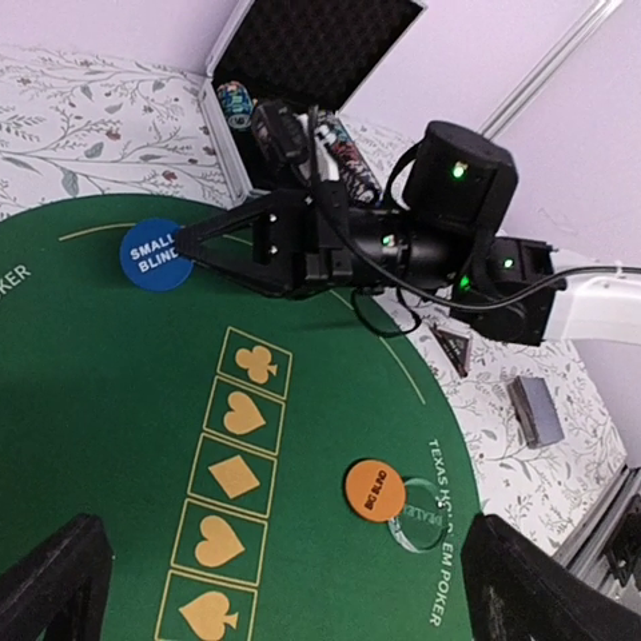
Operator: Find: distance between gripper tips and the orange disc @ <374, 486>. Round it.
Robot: Around 25 centimetres.
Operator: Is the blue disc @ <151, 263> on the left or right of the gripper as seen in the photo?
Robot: Left.
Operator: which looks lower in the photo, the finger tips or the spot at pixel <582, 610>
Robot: The spot at pixel <582, 610>.
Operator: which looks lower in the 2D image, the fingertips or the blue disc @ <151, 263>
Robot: The fingertips.
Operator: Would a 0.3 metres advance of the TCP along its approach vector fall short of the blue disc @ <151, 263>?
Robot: No.
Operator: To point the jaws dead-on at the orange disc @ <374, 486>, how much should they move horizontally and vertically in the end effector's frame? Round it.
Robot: Right 7 centimetres and down 17 centimetres.
